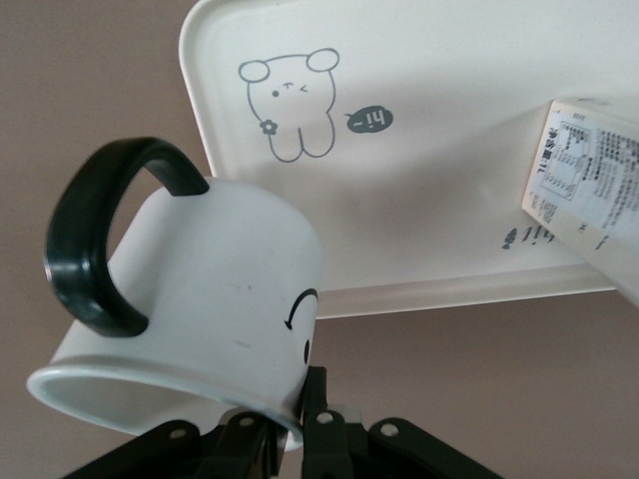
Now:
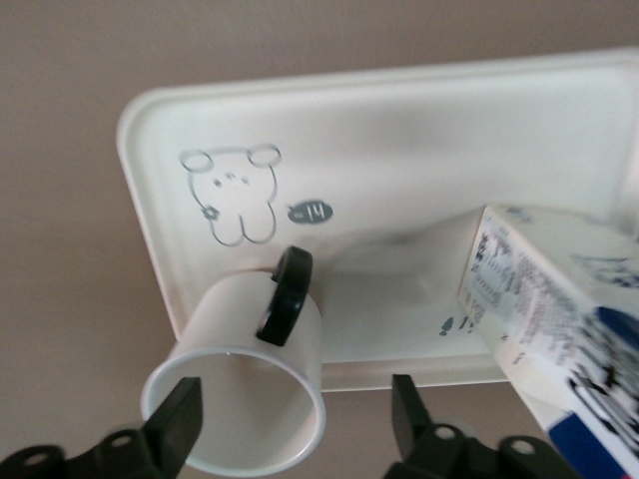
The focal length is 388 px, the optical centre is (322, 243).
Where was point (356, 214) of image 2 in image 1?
[417, 118]
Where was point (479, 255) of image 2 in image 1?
[547, 153]
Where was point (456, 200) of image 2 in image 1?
[522, 96]
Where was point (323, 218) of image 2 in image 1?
[384, 125]
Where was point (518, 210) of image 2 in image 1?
[591, 98]
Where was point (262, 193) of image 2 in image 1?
[320, 101]
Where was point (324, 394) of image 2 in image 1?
[383, 318]
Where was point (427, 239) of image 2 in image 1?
[490, 143]
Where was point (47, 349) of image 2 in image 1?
hidden
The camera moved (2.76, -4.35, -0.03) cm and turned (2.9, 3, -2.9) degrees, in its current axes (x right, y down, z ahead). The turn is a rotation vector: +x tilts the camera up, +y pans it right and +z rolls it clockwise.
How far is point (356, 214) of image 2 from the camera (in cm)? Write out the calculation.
Same point in image 1: (417, 118)
Lens distortion: small
Corrected for the turn = (417, 118) rotated by (-2.9, -3, 2.9) degrees = (400, 145)
Shift in y = 145 − 214 = -69 px
Pixels from centre = 145 − 243 = -98 px
Depth = (focal length × move down − pixels from centre × move ahead) / shift = (388 × (-4.35) − (-98) × (-0.03)) / (-69) = (-1687.8 − 2.94) / (-69) = -1690.74 / (-69) = 24.5 cm
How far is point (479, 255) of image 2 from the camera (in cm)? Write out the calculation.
Same point in image 1: (547, 153)
Lens distortion: small
Corrected for the turn = (547, 153) rotated by (-2.9, -3, 2.9) degrees = (522, 186)
Shift in y = 186 − 255 = -69 px
Pixels from centre = 186 − 243 = -57 px
Depth = (focal length × move down − pixels from centre × move ahead) / shift = (388 × (-4.35) − (-57) × (-0.03)) / (-69) = (-1687.8 − 1.71) / (-69) = -1689.51 / (-69) = 24.5 cm
